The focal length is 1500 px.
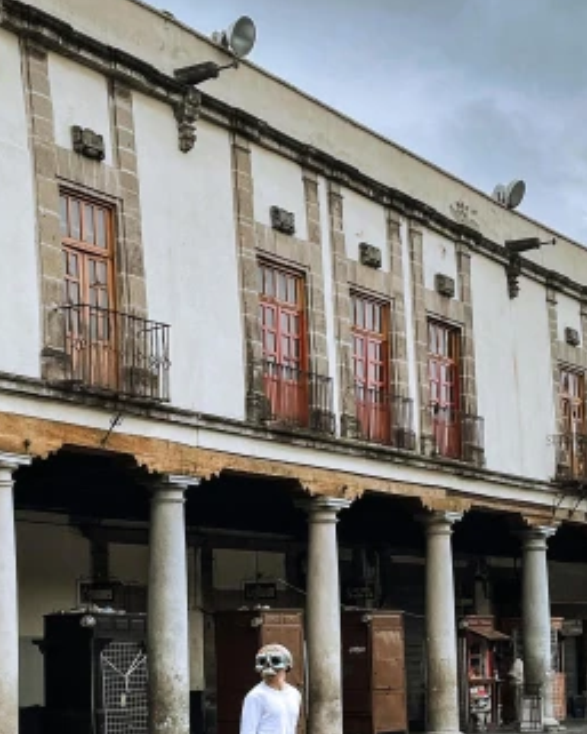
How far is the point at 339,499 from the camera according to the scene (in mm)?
21049

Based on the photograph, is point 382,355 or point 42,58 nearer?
point 42,58

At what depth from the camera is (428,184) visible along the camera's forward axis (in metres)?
25.4

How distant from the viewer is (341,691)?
2231 centimetres

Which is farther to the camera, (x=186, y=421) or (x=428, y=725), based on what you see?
(x=428, y=725)

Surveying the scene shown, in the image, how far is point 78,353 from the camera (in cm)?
1684

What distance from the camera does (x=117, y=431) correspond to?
17.1 metres

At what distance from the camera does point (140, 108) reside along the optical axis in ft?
61.0

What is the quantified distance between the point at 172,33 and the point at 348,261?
181 inches

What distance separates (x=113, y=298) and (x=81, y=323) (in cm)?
85

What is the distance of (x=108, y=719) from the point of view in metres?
18.3

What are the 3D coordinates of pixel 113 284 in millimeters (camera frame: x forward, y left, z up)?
(17856, 2135, 963)

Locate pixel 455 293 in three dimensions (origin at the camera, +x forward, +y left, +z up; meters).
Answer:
(25.33, -2.70, 1.20)

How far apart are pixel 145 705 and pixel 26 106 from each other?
748cm

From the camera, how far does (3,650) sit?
1528cm

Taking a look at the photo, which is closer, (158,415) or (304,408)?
(158,415)

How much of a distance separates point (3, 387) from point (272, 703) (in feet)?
24.9

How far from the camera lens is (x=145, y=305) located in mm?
18077

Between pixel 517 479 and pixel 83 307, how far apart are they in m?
11.4

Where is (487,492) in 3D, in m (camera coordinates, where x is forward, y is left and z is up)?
(25.22, -3.26, -2.12)

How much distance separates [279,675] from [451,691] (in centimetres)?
1536
